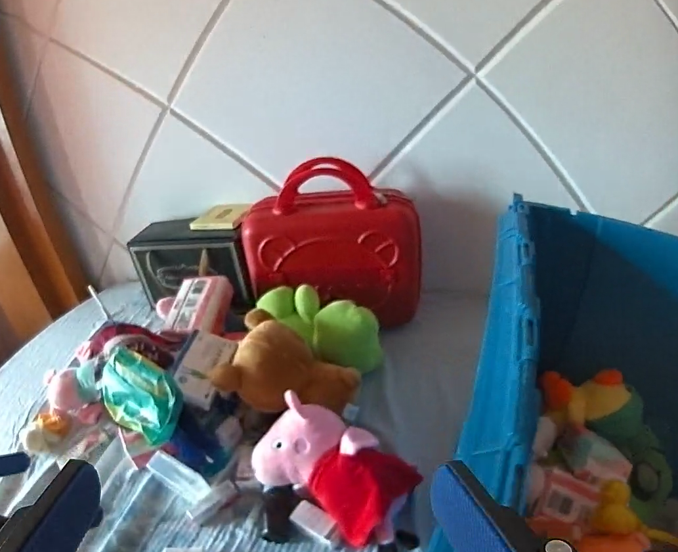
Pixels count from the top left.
The depth gap between the spot at (308,305) and the farther spot at (181,217) is 26.6 cm.
In camera coordinates, the spot at (42,17) has a depth of 56.8 cm.
Along the camera's viewing axis, the spot at (104,531) is 39.8 cm out.
The distance from the camera to the spot at (476,349) is 65.7 cm.
